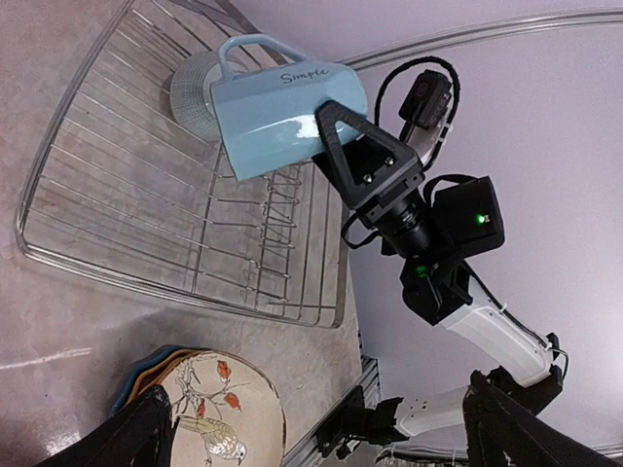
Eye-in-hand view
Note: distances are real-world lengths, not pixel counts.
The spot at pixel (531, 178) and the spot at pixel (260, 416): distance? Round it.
About 66 cm
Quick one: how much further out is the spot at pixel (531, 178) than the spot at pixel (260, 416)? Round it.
About 25 cm
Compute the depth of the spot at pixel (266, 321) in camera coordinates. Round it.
About 49 cm
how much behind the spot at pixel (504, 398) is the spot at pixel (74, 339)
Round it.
About 18 cm
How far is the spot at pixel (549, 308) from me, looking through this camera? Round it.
About 61 cm
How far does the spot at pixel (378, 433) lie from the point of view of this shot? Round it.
About 57 cm
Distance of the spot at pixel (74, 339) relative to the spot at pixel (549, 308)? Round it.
About 82 cm
